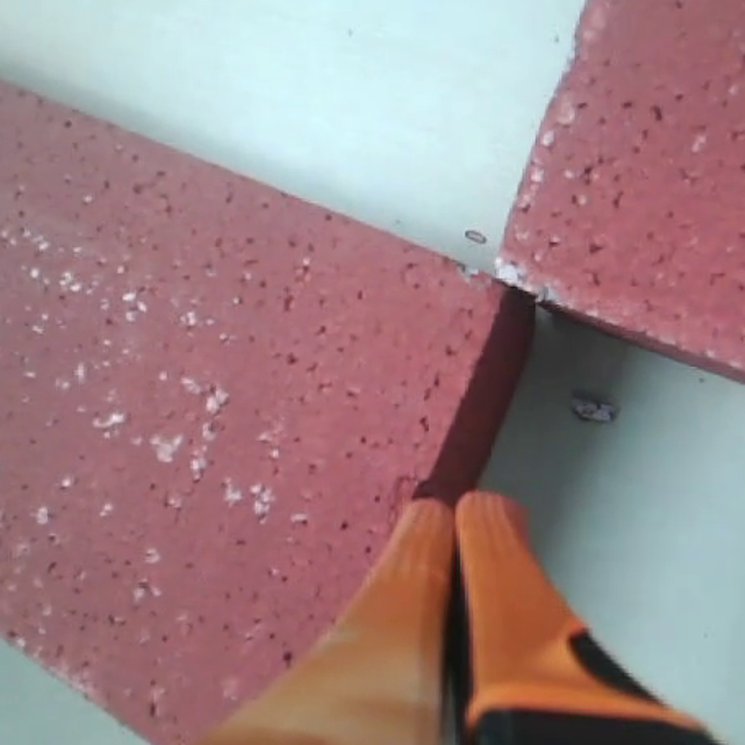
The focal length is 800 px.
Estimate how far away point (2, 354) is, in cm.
18.9
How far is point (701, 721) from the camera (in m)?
0.185
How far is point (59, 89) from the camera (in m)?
0.259
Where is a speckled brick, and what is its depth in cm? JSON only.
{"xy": [205, 377], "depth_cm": 17.3}
